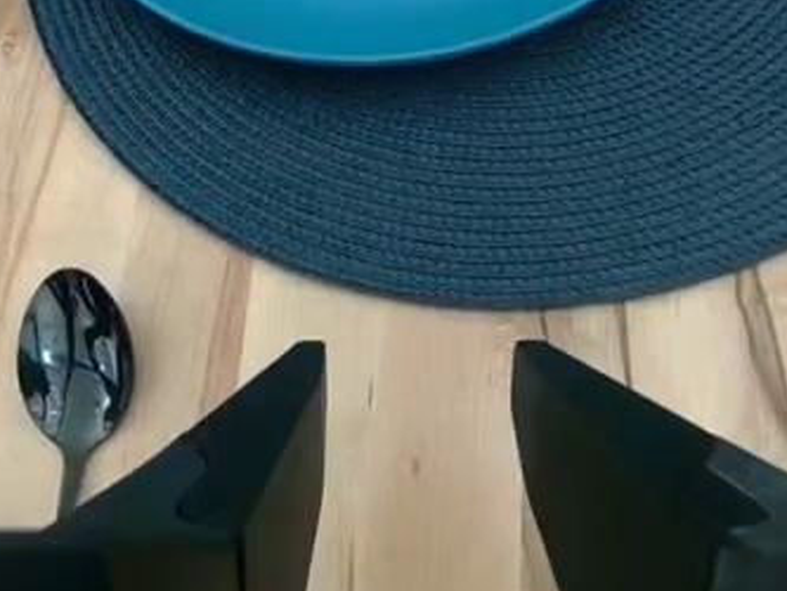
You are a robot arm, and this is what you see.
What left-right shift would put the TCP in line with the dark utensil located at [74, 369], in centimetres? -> 9.1 centimetres to the left
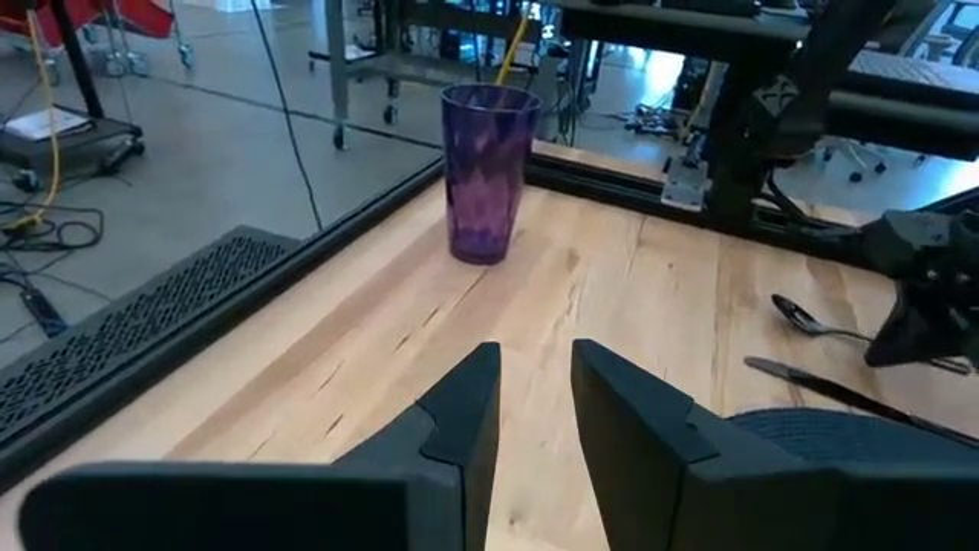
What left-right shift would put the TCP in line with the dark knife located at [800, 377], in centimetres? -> 24.3 centimetres to the right
